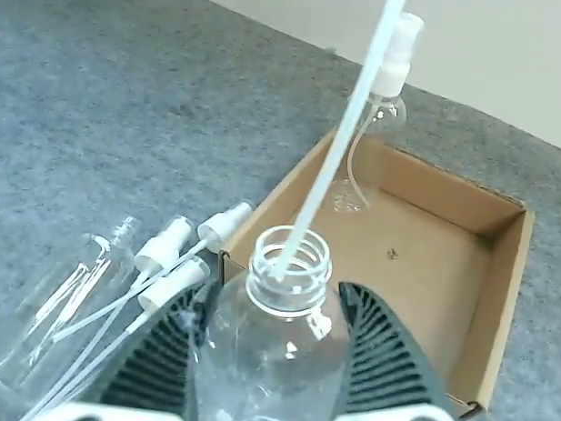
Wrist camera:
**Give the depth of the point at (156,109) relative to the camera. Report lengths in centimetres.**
37.5

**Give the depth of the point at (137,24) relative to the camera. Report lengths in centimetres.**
47.7

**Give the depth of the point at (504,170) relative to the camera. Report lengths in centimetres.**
36.7

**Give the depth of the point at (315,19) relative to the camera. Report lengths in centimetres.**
47.1

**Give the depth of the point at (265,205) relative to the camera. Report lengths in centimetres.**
25.3

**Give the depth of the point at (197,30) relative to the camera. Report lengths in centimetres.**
48.2

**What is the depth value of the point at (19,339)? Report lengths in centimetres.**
22.7

